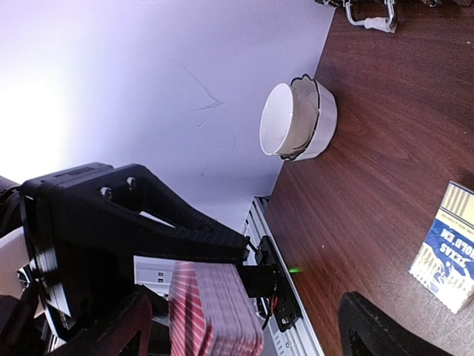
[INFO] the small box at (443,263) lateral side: right
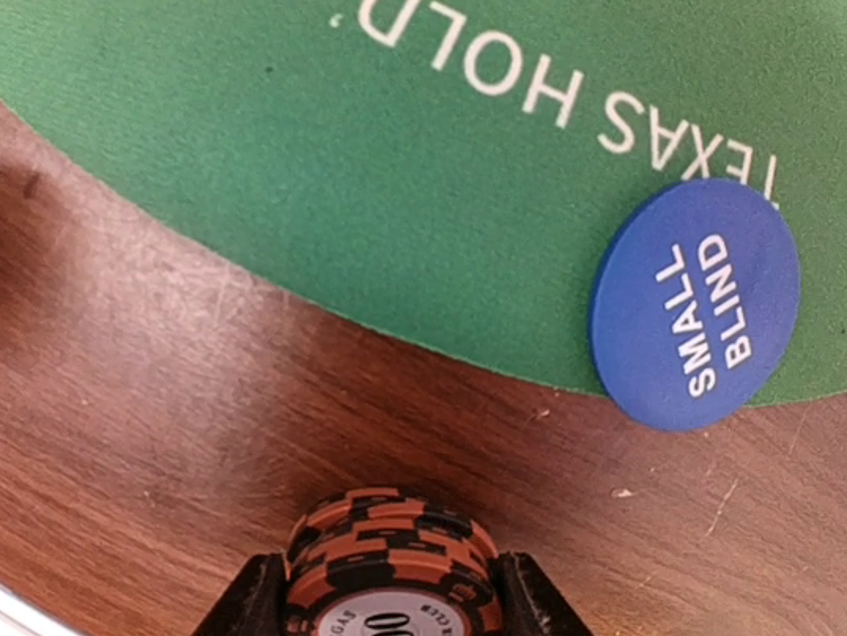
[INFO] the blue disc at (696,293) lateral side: right
